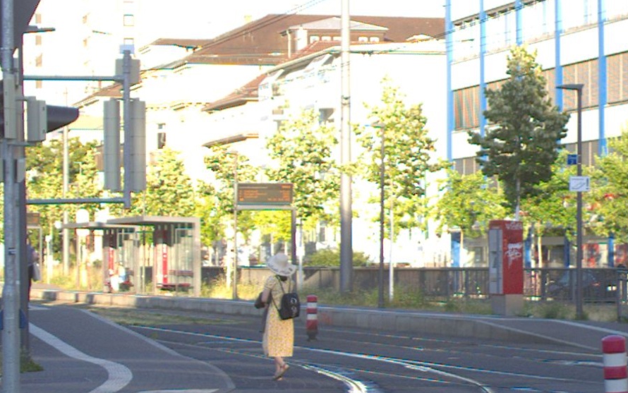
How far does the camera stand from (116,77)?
36.1 meters

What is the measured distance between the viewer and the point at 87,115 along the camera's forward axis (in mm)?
22378

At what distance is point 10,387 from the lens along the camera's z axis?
27.6 m

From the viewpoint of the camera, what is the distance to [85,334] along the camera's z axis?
4101 cm
